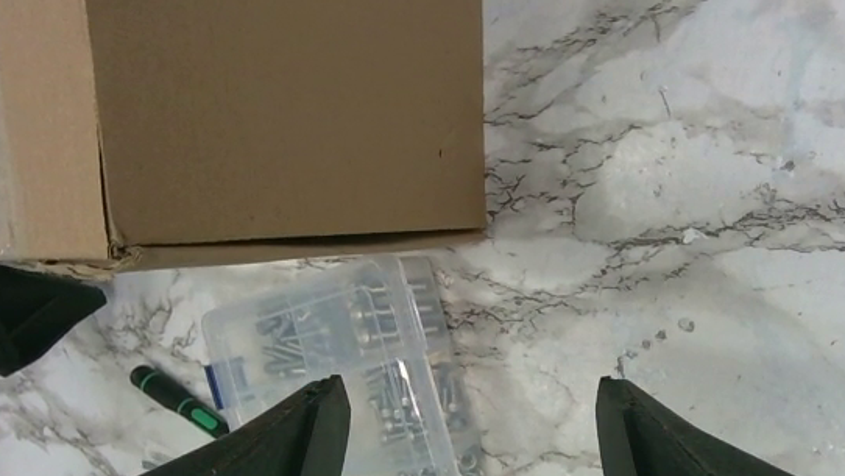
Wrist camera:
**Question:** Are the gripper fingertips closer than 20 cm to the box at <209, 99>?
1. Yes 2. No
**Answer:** 1.

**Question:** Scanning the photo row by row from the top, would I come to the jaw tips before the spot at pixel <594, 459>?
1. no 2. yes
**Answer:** 2.

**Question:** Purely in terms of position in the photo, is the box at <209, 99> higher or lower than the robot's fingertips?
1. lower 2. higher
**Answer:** 2.

